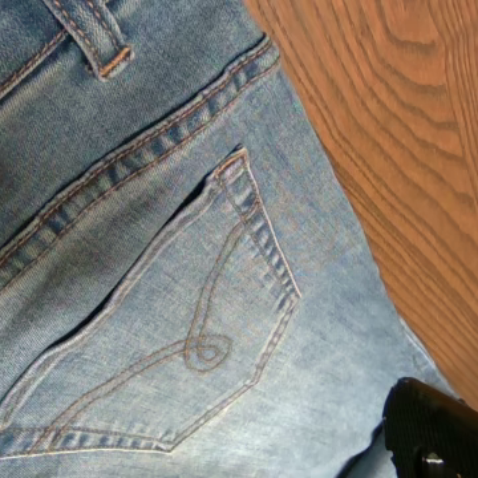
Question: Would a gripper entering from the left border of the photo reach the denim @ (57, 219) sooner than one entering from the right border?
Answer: Yes.

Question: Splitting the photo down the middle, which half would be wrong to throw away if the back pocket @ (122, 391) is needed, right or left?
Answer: Left.

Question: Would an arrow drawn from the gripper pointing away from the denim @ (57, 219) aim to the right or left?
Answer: Right.

